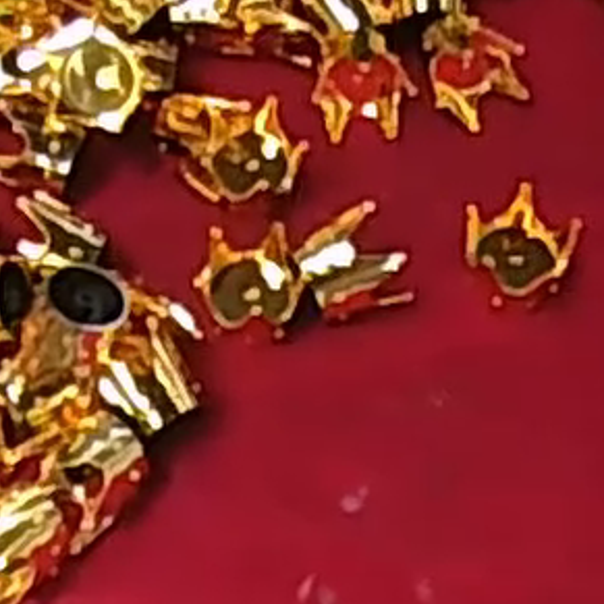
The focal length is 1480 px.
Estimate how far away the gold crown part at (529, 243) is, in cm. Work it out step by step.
Edge pixels: (524, 181), (524, 300)
Real size ≈ 3.1 cm
Size in pixels = 300 − 181 = 119 px
Depth = focal length × real size ÷ size in pixels = 1480 × 3.1 ÷ 119 = 38.6 cm
